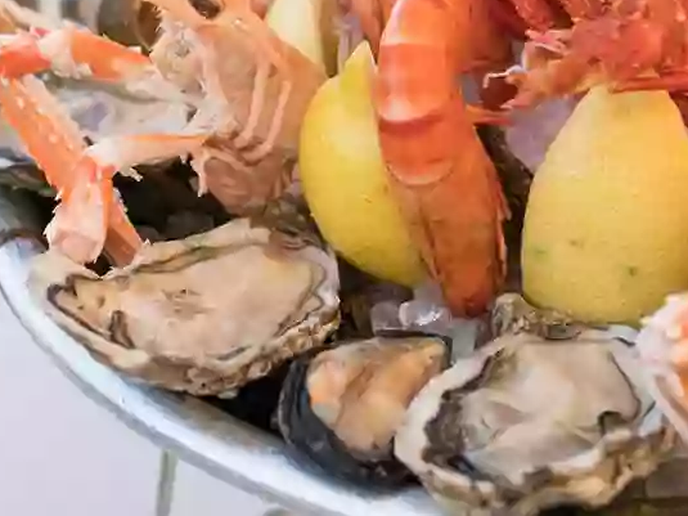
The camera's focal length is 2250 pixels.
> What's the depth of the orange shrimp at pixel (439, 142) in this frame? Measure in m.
0.699 m
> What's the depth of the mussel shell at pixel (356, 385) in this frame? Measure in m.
0.674 m
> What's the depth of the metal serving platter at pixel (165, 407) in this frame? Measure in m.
0.678 m
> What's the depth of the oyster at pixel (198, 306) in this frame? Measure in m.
0.702 m
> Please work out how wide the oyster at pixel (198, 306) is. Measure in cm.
5.0 cm
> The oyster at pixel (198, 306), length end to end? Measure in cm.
9.0 cm
